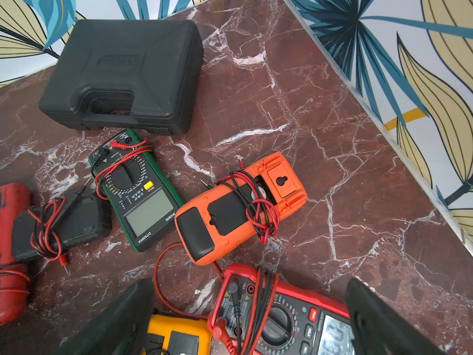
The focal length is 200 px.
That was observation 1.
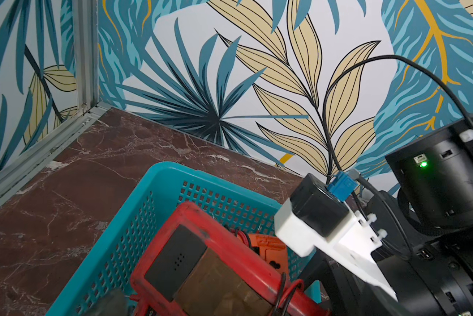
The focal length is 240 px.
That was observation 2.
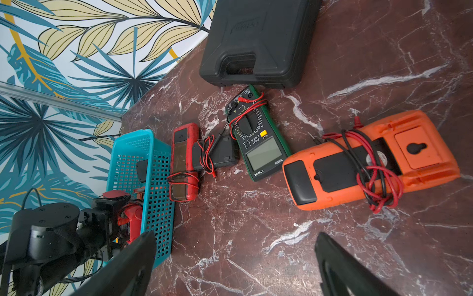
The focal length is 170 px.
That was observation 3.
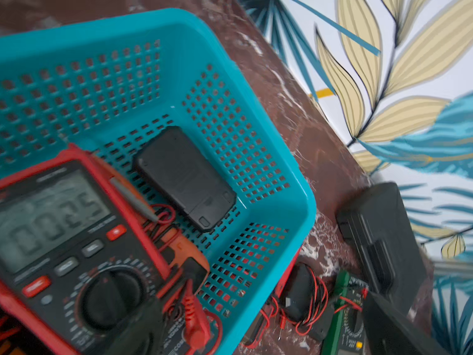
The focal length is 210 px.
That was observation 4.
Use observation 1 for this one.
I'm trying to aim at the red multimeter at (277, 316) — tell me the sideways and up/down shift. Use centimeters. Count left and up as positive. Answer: (-3.4, -14.0)
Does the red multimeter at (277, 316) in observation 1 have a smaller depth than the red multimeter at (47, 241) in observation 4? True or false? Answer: false
